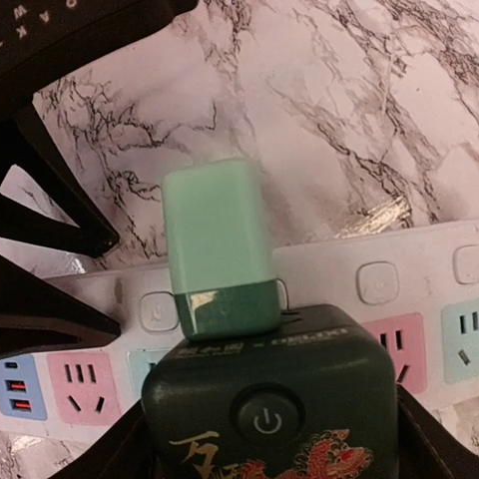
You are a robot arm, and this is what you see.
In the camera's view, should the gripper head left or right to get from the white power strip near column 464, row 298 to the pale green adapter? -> Left.
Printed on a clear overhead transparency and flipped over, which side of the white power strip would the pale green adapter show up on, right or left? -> Right.
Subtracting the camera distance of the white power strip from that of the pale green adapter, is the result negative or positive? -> Negative.
